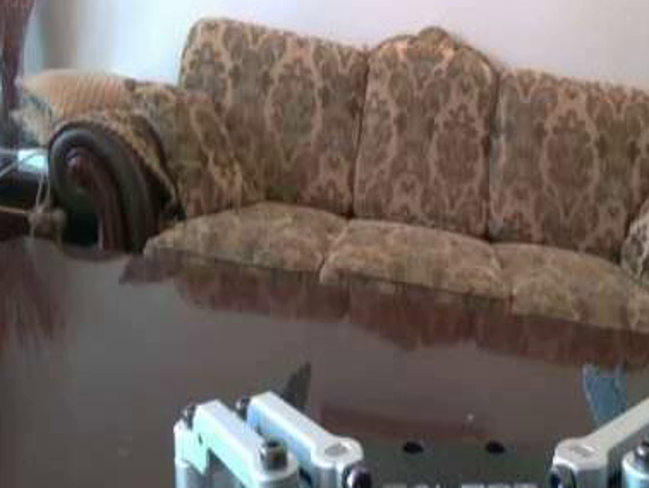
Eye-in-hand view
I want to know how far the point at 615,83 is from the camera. 231.3 centimeters
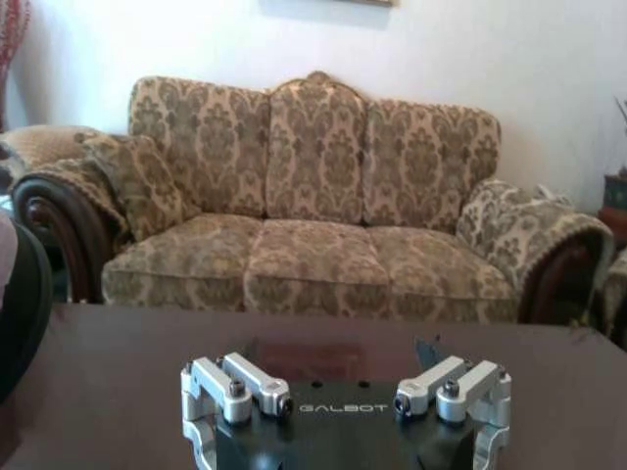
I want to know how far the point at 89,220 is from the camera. 120.7 centimeters
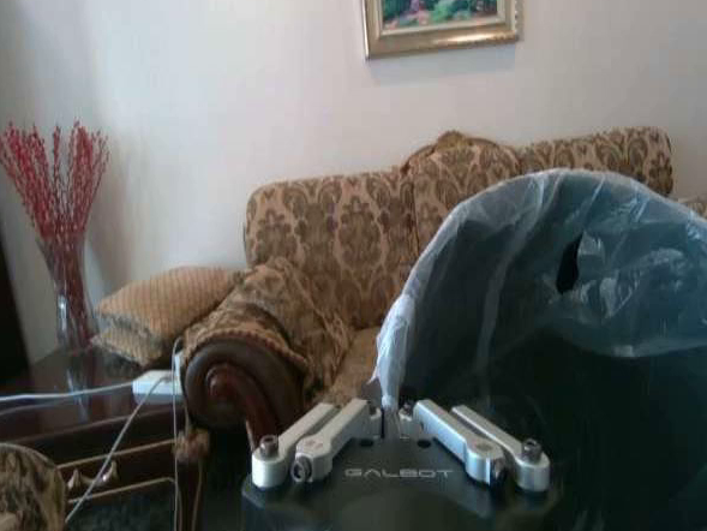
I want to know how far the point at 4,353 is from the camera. 183.3 centimeters
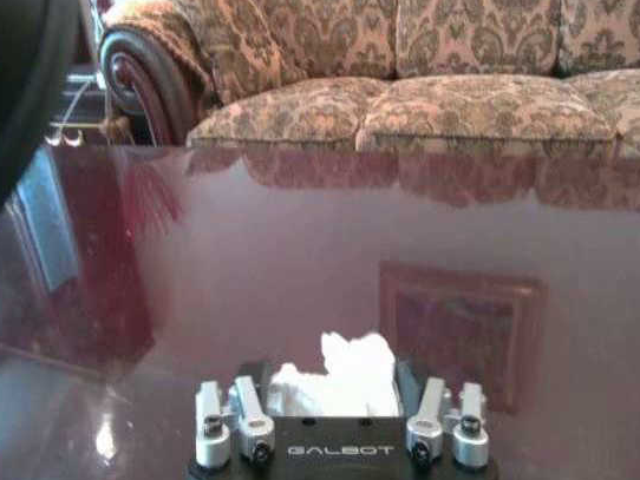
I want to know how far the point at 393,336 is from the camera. 29.1 centimeters
